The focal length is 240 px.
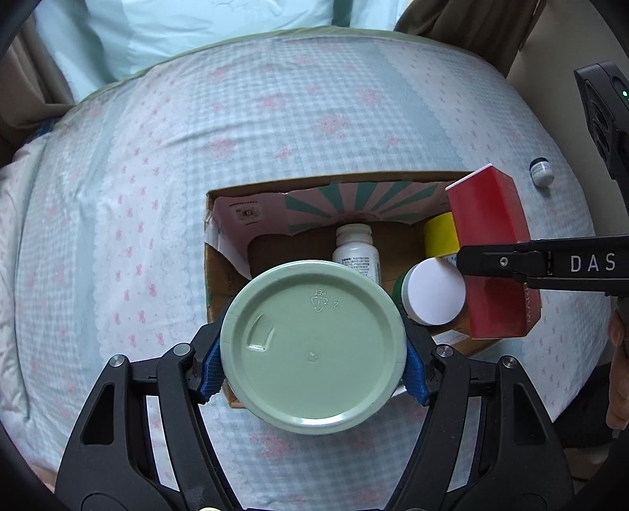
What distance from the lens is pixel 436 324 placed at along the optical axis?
210mm

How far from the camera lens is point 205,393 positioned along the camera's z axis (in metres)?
0.06

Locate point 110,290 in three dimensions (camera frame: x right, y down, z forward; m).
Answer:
(-0.289, 0.070, 0.245)

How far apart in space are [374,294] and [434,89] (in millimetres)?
517

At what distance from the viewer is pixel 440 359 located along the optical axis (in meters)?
0.07

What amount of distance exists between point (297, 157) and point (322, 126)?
0.07m

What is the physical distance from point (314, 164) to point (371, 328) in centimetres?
27.0

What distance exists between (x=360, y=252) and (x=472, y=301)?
0.394ft

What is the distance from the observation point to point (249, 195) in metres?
0.20

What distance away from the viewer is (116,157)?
0.31 m

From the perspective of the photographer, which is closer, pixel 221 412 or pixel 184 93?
pixel 221 412

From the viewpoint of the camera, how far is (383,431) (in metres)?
0.21

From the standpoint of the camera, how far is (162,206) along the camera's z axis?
0.29 metres

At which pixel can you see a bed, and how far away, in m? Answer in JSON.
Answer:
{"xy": [274, 130], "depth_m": 0.330}

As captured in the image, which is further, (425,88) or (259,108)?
(425,88)

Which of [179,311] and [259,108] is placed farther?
[259,108]

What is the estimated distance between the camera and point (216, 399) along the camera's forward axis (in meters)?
0.22

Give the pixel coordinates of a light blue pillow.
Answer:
(188, 28)

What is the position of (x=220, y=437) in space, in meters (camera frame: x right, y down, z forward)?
(-0.115, 0.235, 0.202)
